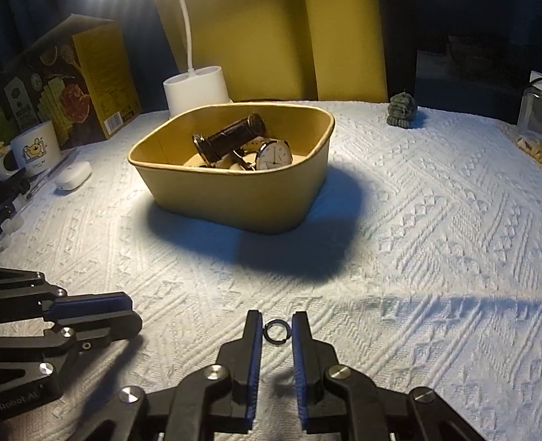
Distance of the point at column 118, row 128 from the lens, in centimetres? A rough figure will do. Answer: Looks like 45 centimetres.
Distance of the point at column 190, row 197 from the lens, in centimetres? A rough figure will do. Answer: Looks like 20 centimetres.
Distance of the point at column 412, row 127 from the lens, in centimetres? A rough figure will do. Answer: Looks like 30 centimetres.
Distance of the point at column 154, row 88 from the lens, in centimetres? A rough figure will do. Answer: Looks like 48 centimetres.
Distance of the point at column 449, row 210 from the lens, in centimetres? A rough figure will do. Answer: Looks like 19 centimetres.
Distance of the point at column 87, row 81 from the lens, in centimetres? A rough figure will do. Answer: Looks like 35 centimetres.
